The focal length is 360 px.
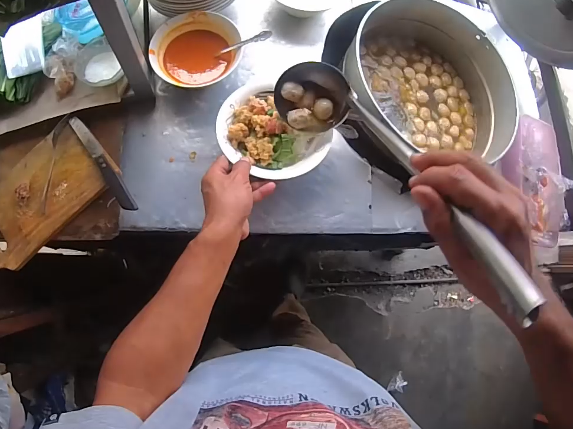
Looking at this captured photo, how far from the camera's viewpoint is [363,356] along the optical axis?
1.496 m

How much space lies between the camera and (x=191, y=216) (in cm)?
56.3

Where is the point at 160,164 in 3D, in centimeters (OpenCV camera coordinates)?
(-20.3, -8.4, 56.3)

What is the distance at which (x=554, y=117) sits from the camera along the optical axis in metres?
0.612

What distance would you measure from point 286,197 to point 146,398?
0.374m

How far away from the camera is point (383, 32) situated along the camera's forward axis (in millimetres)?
710

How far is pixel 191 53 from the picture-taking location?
552 mm

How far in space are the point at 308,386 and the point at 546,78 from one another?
2.636 ft

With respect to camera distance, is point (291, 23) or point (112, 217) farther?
point (291, 23)

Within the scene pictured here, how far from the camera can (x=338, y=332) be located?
1.487 meters

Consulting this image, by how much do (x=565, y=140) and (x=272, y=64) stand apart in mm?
626

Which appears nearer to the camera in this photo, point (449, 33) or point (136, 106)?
point (136, 106)

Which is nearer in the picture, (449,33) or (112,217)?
(112,217)

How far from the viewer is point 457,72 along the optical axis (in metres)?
0.738

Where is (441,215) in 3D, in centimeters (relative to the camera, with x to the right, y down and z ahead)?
(11.1, -0.1, 24.3)

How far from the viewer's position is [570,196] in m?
0.708

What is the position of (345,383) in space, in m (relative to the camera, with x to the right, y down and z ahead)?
(0.081, 0.219, 0.435)

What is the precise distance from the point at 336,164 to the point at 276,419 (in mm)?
404

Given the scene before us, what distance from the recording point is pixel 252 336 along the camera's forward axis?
1.168 m

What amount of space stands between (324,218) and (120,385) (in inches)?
15.61

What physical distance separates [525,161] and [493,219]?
474 millimetres
